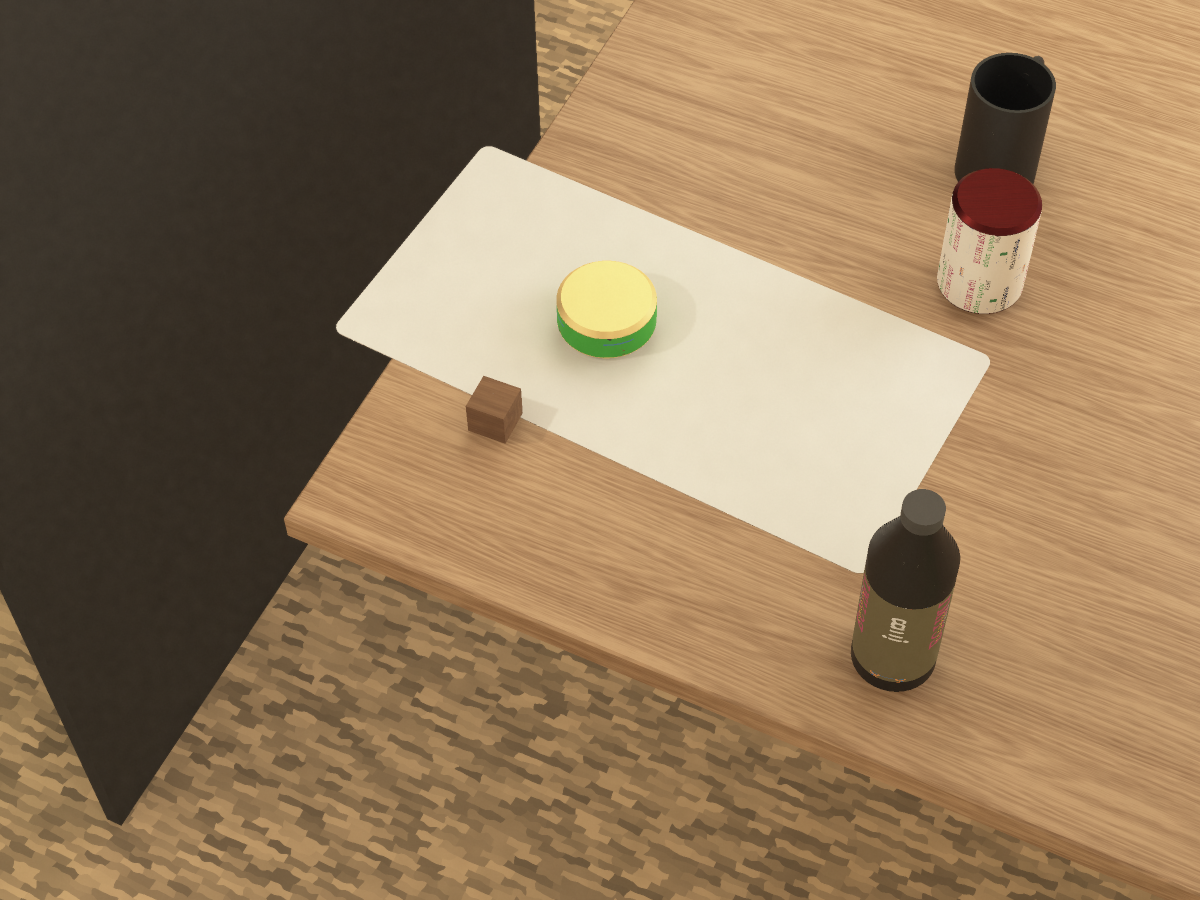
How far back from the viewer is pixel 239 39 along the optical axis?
6.810 ft

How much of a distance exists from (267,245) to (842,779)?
927 millimetres

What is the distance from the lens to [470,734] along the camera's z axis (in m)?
2.55

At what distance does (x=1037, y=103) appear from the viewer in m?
1.84

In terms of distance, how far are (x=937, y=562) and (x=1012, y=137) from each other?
501mm

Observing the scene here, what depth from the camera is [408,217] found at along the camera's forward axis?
8.646 ft

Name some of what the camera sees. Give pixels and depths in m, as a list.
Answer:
- can (988, 240): 1.716 m
- bottle (905, 595): 1.474 m

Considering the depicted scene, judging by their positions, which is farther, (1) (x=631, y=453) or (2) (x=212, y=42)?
(2) (x=212, y=42)

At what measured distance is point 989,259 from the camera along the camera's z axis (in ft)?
5.69

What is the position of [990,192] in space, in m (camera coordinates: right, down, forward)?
(0.322, -0.212, 1.730)

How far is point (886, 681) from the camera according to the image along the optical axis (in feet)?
5.17

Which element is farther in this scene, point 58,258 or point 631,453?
point 58,258

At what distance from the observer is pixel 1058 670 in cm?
159.6

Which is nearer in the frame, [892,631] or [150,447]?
[892,631]

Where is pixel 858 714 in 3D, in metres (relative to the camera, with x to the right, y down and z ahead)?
(0.194, 0.199, 1.576)

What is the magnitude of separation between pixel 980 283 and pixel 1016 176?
93 millimetres

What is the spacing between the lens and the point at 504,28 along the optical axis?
2.71m

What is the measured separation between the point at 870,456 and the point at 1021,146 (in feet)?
1.05
